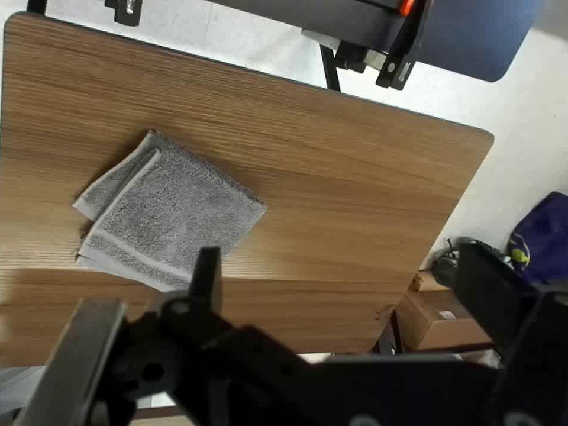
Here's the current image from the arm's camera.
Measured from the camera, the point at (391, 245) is 0.683 metres away.
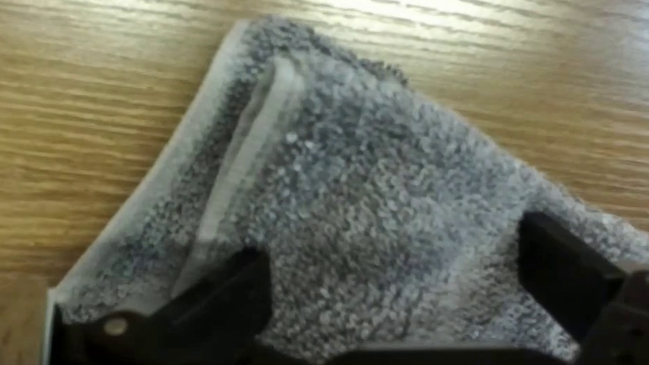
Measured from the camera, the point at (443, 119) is 0.147 metres away.
